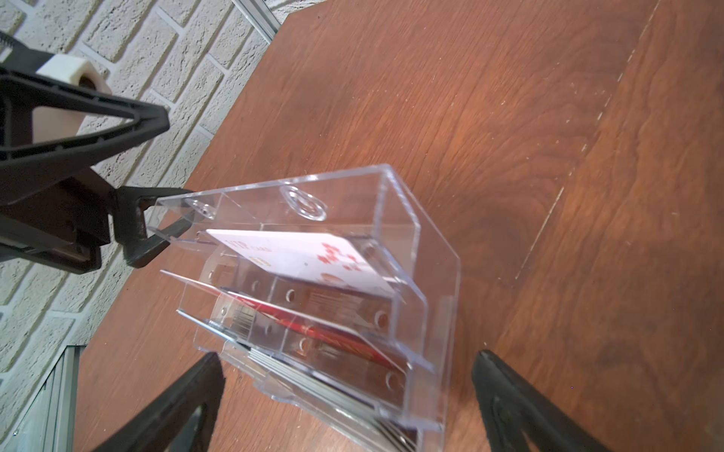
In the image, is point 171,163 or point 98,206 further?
point 171,163

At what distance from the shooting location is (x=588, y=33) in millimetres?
158

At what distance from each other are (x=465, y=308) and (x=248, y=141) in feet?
1.172

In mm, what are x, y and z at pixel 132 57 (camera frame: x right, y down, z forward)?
(-364, -260, 432)

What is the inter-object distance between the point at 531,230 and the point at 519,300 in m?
0.036

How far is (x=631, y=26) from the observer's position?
0.477 ft

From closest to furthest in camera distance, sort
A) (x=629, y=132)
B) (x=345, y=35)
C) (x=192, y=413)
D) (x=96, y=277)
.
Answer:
(x=192, y=413), (x=629, y=132), (x=345, y=35), (x=96, y=277)

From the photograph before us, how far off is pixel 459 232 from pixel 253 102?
1.317 ft

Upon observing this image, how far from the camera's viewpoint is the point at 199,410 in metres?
0.079

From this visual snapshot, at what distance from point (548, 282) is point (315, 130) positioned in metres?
0.247

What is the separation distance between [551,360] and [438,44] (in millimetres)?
238

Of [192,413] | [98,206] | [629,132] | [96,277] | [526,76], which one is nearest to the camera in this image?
[192,413]

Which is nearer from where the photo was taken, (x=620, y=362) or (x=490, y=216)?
(x=620, y=362)

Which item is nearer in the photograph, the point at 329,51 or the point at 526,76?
the point at 526,76

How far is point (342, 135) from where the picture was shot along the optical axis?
0.258 metres

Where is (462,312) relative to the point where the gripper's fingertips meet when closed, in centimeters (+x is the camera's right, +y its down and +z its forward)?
(6.5, -0.3, 4.5)

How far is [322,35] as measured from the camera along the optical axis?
37.4cm

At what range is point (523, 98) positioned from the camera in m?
0.165

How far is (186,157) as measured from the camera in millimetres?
528

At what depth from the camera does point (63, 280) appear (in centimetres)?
46.0

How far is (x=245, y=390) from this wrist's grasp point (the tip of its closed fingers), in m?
0.158

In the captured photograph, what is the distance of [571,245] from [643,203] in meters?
0.032

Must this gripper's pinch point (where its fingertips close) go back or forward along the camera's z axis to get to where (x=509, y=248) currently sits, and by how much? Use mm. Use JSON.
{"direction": "forward", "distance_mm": 44}

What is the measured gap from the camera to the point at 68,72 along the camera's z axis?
17.9cm

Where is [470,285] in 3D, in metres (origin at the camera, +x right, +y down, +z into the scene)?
(0.069, 0.034, 0.142)

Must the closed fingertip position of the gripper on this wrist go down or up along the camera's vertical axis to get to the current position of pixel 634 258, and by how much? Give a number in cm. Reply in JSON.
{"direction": "up", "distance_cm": 3.5}

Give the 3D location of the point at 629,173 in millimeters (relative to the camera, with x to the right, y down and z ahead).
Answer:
(136, -21, 122)
